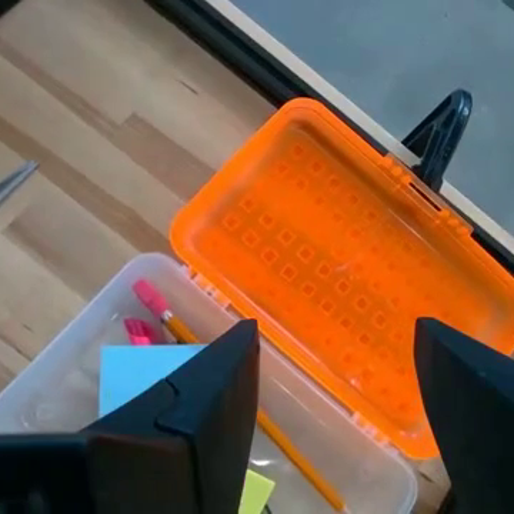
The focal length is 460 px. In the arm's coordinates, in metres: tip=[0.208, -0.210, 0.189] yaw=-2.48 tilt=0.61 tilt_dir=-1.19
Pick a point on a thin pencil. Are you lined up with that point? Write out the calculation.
Thin pencil: pixel (294, 456)
Going straight down, the gripper lands at: (259, 356)
Offset right in the image ~ 0.024 m
Offset up in the image ~ -0.062 m
Image right, in the arm's axes = (cos(yaw), sin(yaw)) = (cos(-2.48), sin(-2.48)) = (-0.789, -0.614)
Image up, in the arm's axes = (-sin(yaw), cos(yaw)) = (0.614, -0.789)
Move = offset right * image right + offset up * image up = 0.024 * (-0.789, -0.614) + (-0.062) * (0.614, -0.789) = (-0.057, 0.034) m
New position = tip + move = (0.208, -0.210) + (-0.057, 0.034) = (0.151, -0.176) m
Distance to move = sqrt((-0.057)**2 + 0.034**2) = 0.066 m
Lined up (within 0.02 m)? 0.066 >= 0.02, so no
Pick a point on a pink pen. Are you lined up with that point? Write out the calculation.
Pink pen: pixel (139, 331)
Going straight down, the gripper lands at: (259, 356)
Offset right in the image ~ -0.074 m
Offset up in the image ~ 0.014 m
Image right, in the arm's axes = (cos(yaw), sin(yaw)) = (cos(-2.48), sin(-2.48)) = (-0.789, -0.614)
Image up, in the arm's axes = (-sin(yaw), cos(yaw)) = (0.614, -0.789)
Move = offset right * image right + offset up * image up = -0.074 * (-0.789, -0.614) + 0.014 * (0.614, -0.789) = (0.067, 0.034) m
New position = tip + move = (0.208, -0.210) + (0.067, 0.034) = (0.275, -0.176) m
Distance to move = sqrt(0.067**2 + 0.034**2) = 0.075 m
Lined up (within 0.02 m)? 0.075 >= 0.02, so no
